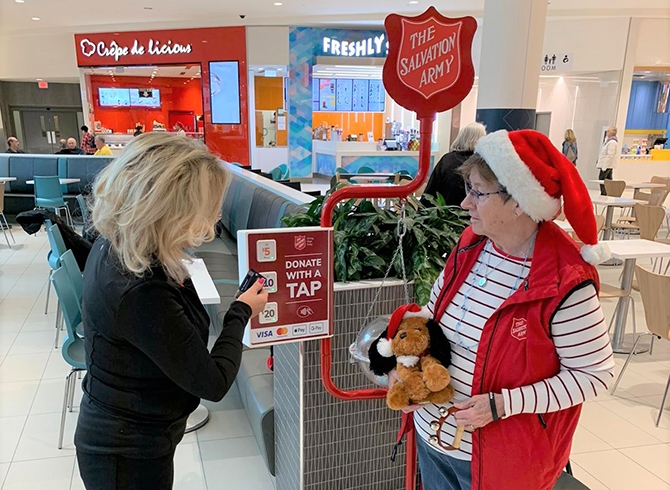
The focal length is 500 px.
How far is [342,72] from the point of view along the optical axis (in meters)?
13.4

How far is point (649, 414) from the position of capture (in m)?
3.34

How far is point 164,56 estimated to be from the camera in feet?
41.4

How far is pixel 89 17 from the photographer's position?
38.5ft

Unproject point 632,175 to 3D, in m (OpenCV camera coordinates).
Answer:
(6.99, -1.63, 11.74)

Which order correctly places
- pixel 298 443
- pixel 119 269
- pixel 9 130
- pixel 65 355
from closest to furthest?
1. pixel 119 269
2. pixel 298 443
3. pixel 65 355
4. pixel 9 130

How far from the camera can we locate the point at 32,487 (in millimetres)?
2537

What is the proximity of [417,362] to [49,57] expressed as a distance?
15.2 metres

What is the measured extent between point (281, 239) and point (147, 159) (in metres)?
0.47

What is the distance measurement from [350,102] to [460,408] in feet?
44.5

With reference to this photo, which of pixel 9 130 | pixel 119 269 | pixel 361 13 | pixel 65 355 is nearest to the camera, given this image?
pixel 119 269

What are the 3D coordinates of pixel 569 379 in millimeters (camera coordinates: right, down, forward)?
(576, 331, 1229)

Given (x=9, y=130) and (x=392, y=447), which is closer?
(x=392, y=447)

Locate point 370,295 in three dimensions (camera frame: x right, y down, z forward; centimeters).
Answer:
(15, 21, 205)

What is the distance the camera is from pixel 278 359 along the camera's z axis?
2283mm

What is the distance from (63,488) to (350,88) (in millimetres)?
12873

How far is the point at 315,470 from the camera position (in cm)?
214

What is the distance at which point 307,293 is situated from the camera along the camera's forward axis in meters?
1.62

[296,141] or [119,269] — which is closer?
[119,269]

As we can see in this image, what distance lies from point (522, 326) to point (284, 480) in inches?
64.1

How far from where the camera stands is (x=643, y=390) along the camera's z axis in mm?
3652

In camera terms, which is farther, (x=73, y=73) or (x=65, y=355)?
(x=73, y=73)

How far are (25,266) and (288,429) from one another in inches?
220
